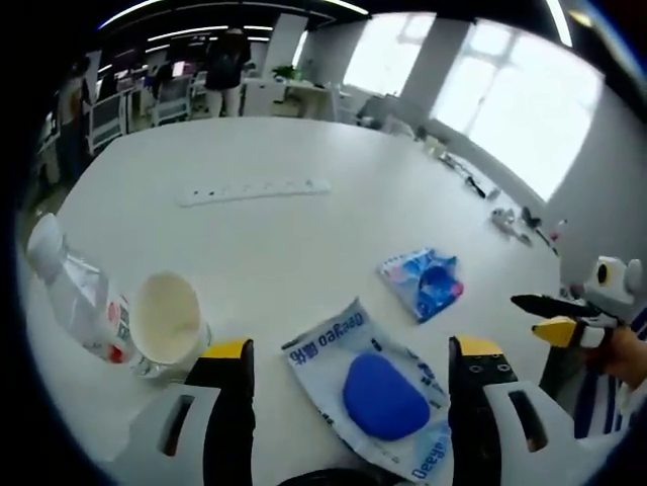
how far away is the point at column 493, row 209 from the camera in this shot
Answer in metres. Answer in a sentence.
The point at column 493, row 209 sits 0.799 metres from the camera.
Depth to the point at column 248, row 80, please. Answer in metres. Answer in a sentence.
The point at column 248, row 80 appears at a camera distance of 1.840 metres.
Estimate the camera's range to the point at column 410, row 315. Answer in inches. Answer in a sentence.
Relative to the camera, the point at column 410, row 315 sits at a depth of 10.9 inches.
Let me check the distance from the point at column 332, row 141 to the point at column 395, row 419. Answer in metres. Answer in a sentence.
The point at column 395, row 419 lies at a distance from the point at column 332, row 141 of about 0.758 metres.
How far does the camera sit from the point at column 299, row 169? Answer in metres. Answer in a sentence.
The distance between the lens and the point at column 299, row 169 is 0.464 metres.
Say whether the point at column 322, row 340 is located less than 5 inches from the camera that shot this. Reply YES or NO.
NO.
